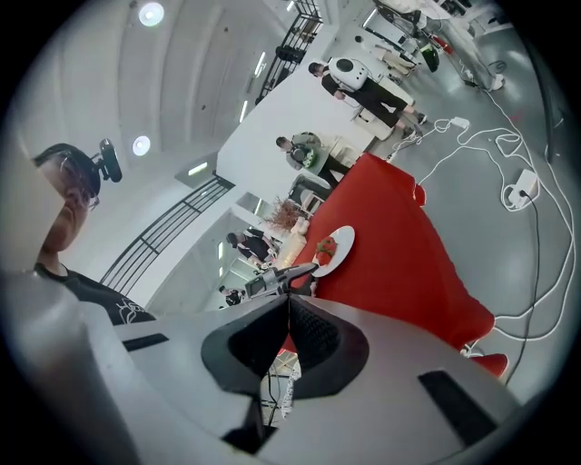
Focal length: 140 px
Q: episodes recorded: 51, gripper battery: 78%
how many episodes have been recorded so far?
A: 51 episodes
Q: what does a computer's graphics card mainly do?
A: it handles the calculations needed to draw images and video on the screen.
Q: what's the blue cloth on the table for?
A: the cloth on the table is actually red, not blue, and it looks like it's just covering the table.
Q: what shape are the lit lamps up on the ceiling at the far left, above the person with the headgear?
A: they're round.
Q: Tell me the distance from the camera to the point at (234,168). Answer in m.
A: I'd estimate 3.8 m.
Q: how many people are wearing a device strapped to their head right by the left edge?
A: there's one person like that.
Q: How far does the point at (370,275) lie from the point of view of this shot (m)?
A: 0.2 m, roughly.
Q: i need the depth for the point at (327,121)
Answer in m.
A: It's 2.3 m away.
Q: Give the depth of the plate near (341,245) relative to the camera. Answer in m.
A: 0.3 m from the camera.
